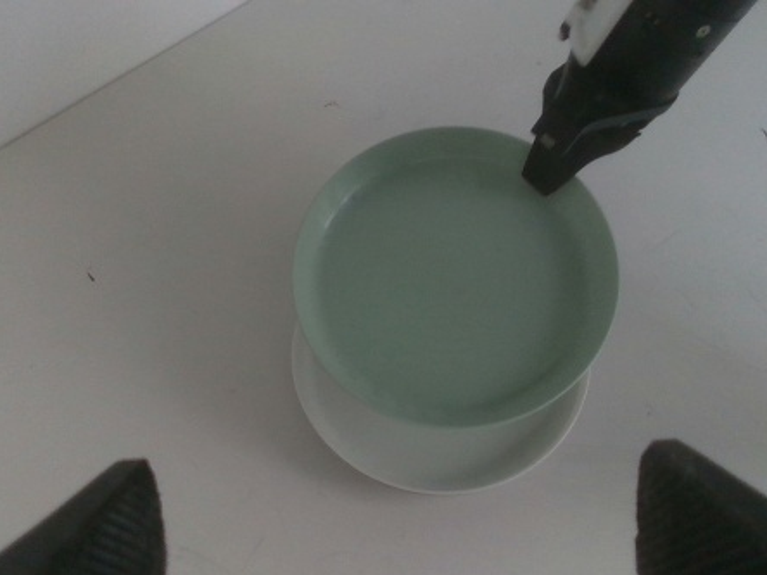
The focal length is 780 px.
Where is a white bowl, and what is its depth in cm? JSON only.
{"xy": [344, 430], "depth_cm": 48.6}
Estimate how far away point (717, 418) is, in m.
0.487
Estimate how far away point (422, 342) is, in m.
0.446
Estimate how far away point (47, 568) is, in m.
0.086
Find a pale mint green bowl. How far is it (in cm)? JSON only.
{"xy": [453, 275], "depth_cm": 45.7}
